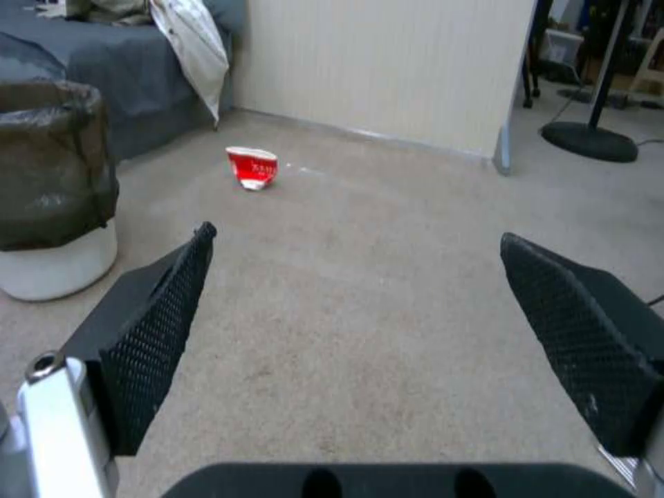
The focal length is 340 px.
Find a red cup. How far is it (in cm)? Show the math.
Location: (252, 166)
Edge pixels: (232, 167), (278, 170)
Size in pixels = √((278 - 232)² + (170 - 167)²) = 46 px
True size ≈ 14.4 cm
Depth = focal length × true size / size in pixels = 340 × 14.4 / 46 = 106.4 cm
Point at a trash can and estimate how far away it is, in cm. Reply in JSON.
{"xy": [52, 187], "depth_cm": 54.8}
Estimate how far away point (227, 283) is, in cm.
67.9
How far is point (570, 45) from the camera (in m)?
3.119
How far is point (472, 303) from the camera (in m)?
0.686
